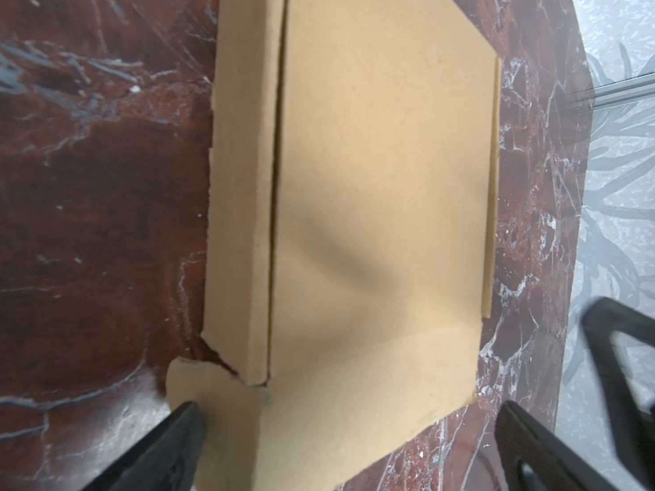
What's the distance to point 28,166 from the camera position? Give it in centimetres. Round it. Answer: 10
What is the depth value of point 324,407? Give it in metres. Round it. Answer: 0.10
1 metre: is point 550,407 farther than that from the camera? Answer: No.
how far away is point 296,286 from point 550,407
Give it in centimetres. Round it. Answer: 60
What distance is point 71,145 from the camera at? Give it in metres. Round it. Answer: 0.10
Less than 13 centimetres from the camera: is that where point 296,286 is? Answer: Yes.
